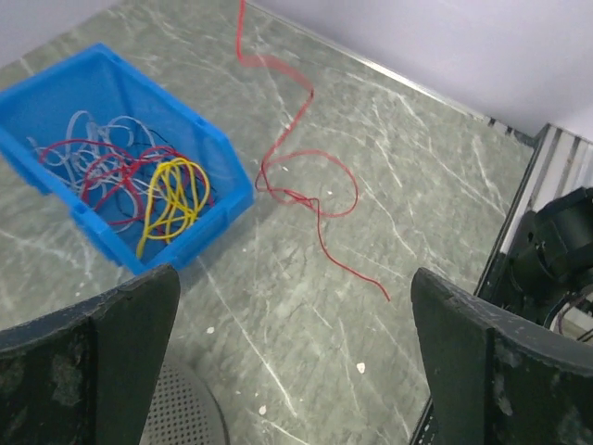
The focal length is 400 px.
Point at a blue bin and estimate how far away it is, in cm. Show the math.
Position in the image: (94, 83)
Edges: (36, 74), (213, 240)
Apparent span = √((213 - 36)² + (240 - 74)²) = 243 px
Actual span ≈ 25.3 cm
Depth = focal length · actual span / apparent span = 400 · 25.3 / 243 = 41.6 cm
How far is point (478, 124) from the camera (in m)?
0.615
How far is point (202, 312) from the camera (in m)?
0.422
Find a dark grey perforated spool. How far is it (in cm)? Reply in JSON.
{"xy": [184, 422], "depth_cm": 31.1}
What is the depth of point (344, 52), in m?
0.667
